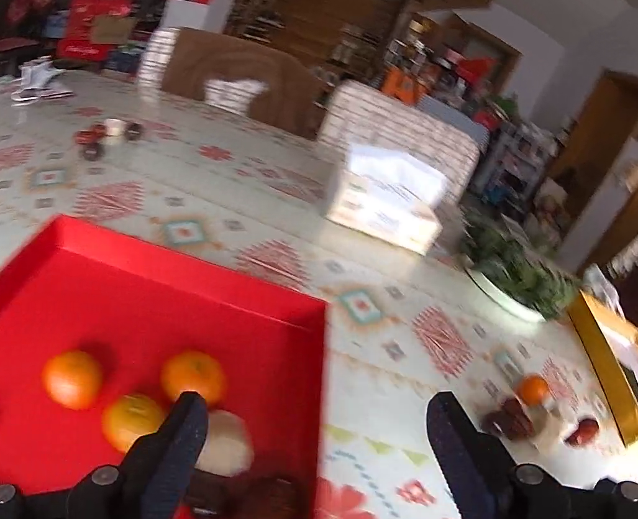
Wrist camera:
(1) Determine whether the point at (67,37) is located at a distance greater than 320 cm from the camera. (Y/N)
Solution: N
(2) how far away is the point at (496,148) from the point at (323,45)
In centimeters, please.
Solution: 204.2 cm
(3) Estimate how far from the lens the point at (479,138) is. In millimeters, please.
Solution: 2665 mm
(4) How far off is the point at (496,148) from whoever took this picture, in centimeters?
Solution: 363.3 cm
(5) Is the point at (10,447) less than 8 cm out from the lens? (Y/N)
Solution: N
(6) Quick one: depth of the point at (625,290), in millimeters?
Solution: 1445 mm
